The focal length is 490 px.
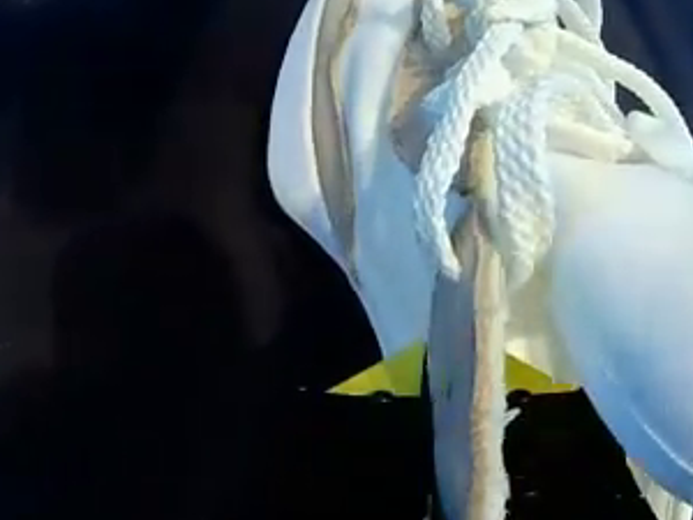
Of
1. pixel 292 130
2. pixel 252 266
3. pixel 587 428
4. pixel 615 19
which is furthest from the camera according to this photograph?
pixel 615 19

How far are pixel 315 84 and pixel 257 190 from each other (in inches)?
1.95

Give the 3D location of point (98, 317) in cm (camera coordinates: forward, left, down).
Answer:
(15.7, 8.8, 2.4)

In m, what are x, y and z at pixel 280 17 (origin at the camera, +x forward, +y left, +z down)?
(0.183, 0.031, -0.097)

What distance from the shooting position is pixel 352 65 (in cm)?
12.4

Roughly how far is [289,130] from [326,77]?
0.078 ft

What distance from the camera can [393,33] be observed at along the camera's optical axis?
117mm

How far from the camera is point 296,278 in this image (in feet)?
0.58

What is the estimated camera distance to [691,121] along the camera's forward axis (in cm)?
23.8

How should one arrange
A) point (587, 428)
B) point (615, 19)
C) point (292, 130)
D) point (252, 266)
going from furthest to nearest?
1. point (615, 19)
2. point (252, 266)
3. point (292, 130)
4. point (587, 428)

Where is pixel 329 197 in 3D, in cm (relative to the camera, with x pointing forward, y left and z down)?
(14.4, 0.5, -1.8)

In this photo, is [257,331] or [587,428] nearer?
[587,428]

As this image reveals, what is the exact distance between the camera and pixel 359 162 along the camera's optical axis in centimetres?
12.4

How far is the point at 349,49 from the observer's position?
12.6 centimetres

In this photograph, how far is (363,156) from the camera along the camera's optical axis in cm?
12.3

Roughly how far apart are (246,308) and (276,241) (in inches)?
1.04

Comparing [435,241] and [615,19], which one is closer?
[435,241]

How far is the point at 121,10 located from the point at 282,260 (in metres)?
0.12

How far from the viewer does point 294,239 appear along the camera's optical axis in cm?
17.7

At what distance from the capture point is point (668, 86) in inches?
9.29

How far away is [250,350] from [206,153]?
2.80 inches

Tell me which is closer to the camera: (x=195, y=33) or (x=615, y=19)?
(x=195, y=33)

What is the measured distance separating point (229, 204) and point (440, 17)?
0.328 ft
